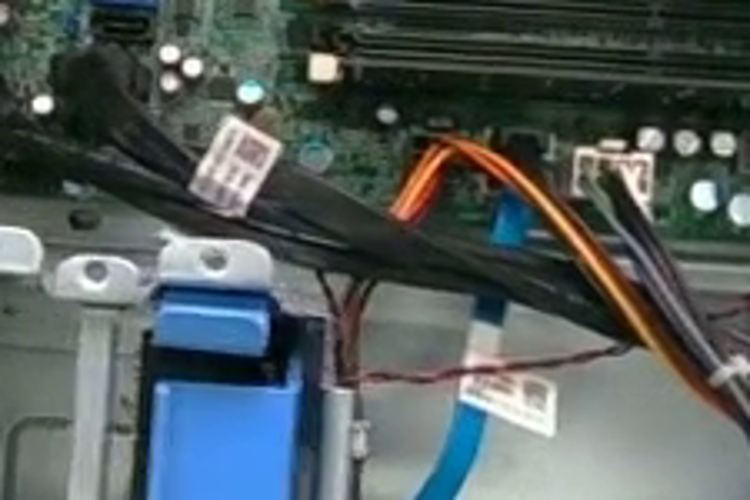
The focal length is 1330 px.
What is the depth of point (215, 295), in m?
0.201
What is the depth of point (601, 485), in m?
0.349
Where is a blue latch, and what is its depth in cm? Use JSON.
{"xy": [221, 455], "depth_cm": 19.9}
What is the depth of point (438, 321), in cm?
35.1
